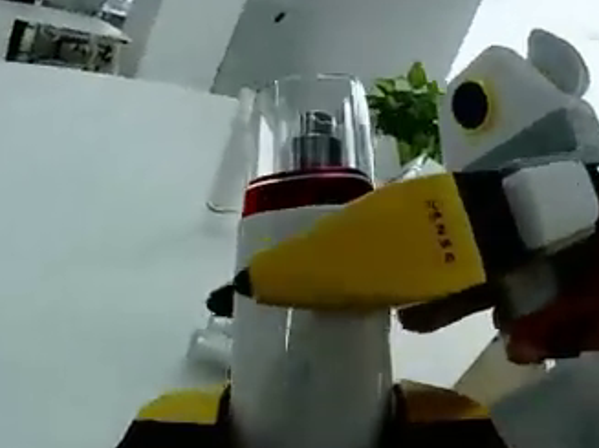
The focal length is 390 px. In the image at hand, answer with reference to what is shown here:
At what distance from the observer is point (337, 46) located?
9.855 feet

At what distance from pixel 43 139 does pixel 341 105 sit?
0.575 m

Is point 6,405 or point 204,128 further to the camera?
point 204,128

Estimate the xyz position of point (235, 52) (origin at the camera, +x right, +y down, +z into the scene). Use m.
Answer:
(-0.663, -1.759, 3.658)

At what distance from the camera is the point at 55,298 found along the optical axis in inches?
10.99

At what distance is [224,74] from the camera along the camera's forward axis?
12.304ft

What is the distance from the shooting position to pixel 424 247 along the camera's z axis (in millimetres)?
77

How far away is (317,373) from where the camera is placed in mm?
83

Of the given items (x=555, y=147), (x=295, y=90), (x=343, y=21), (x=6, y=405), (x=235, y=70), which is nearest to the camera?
(x=295, y=90)

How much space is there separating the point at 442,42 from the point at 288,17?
1.539 meters

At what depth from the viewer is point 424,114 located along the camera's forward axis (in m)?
1.130

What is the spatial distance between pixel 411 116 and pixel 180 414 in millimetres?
1176

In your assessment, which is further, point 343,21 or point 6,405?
point 343,21

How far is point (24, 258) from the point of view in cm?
29.4

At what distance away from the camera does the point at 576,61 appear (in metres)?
0.139

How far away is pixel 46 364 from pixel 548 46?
365 mm

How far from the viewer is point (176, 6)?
2505mm

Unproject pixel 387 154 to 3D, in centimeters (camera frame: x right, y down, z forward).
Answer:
(28.7, -22.5, 122.7)

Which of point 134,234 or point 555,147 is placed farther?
point 134,234

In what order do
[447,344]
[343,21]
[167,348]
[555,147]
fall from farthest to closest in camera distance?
[343,21], [447,344], [167,348], [555,147]

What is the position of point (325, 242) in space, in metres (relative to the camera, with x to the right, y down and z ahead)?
(0.005, 0.004, 0.079)

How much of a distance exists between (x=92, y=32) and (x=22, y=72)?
1769 mm

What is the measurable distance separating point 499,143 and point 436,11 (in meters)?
2.961
